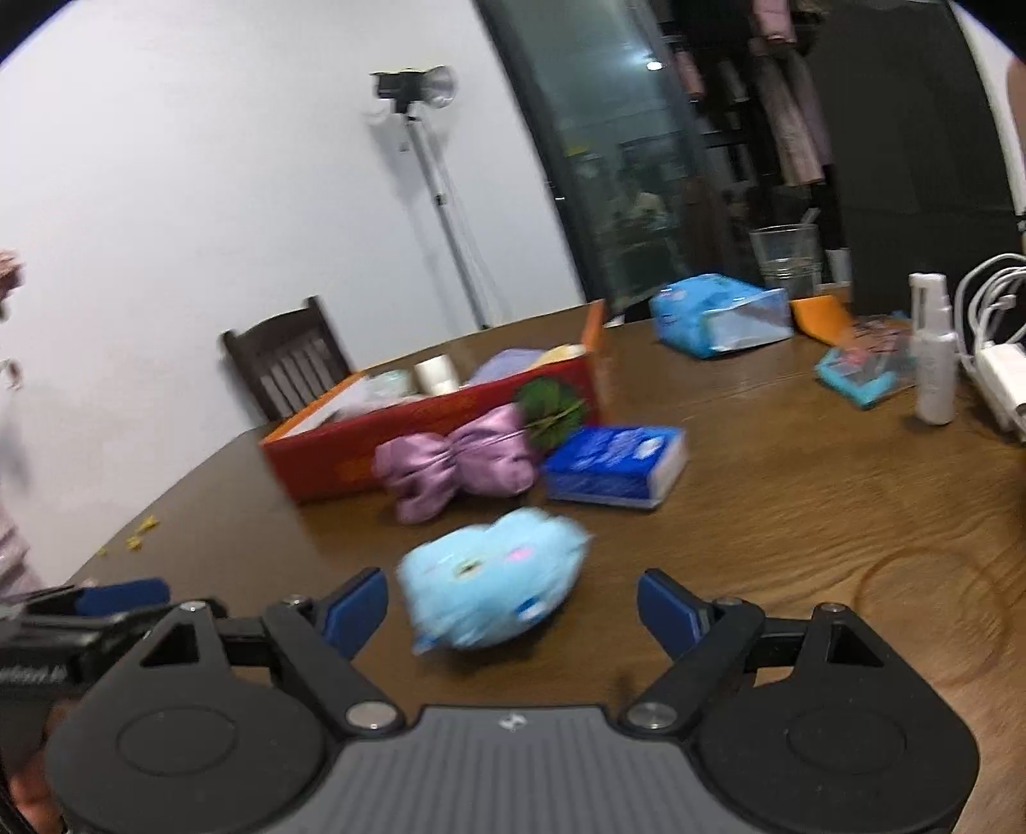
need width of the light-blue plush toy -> The light-blue plush toy: about 5.1 centimeters.
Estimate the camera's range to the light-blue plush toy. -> It's 18.9 centimeters away.
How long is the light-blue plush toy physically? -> 8.4 centimeters end to end.
